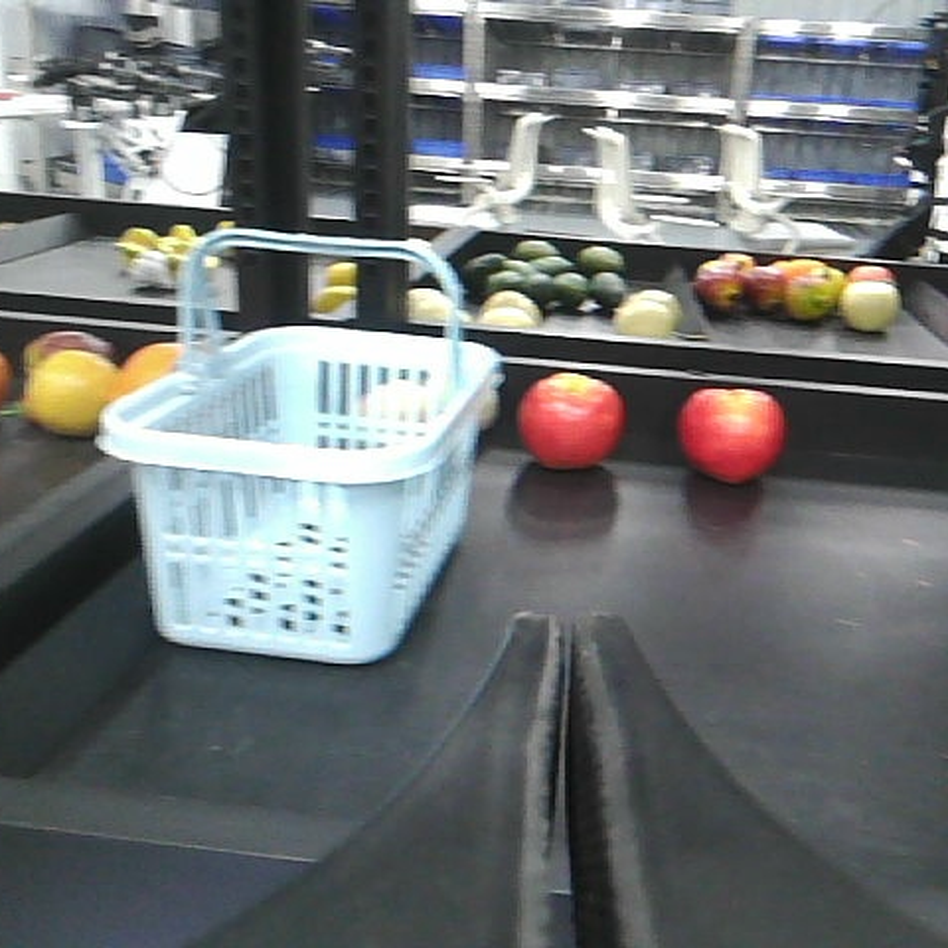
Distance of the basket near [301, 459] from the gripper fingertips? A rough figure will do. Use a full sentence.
The gap from the gripper tips to the basket near [301, 459] is around 435 millimeters.

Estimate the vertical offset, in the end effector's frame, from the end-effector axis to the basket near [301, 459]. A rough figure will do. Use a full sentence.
In gripper coordinates, the vertical correction needed to align with the basket near [301, 459] is 126 millimeters down.

